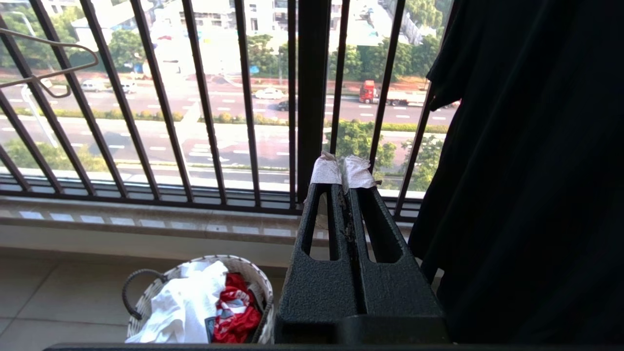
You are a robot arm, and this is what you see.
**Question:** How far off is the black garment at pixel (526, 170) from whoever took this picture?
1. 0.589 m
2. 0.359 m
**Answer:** 2.

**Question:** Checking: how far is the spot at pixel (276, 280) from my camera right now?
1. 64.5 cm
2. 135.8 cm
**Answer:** 2.

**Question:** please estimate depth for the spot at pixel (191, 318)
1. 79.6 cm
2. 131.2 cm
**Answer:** 1.

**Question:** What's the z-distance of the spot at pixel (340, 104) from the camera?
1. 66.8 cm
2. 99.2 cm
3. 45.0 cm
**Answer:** 2.

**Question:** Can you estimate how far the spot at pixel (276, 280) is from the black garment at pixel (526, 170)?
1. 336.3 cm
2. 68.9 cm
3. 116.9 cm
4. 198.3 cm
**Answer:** 3.

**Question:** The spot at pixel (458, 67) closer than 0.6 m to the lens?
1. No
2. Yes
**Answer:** 2.

